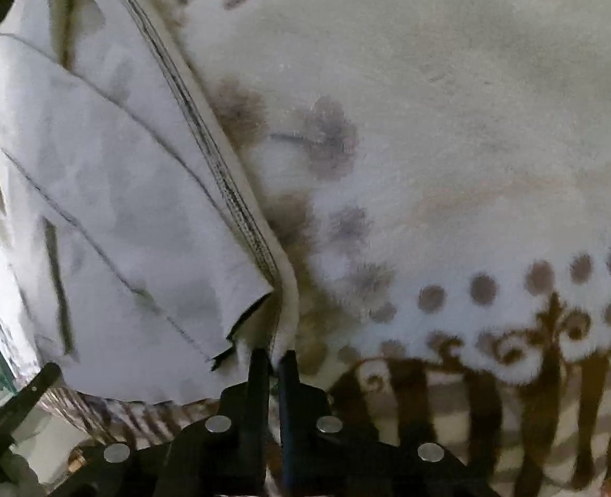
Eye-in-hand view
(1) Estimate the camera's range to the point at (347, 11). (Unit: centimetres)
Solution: Somewhere near 9.2 cm.
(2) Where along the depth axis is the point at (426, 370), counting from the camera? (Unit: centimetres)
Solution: 11.7 cm or so.
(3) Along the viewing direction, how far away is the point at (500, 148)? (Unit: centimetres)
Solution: That's 9.0 cm.
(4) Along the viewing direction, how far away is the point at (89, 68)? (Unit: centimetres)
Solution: It's 13.5 cm away.
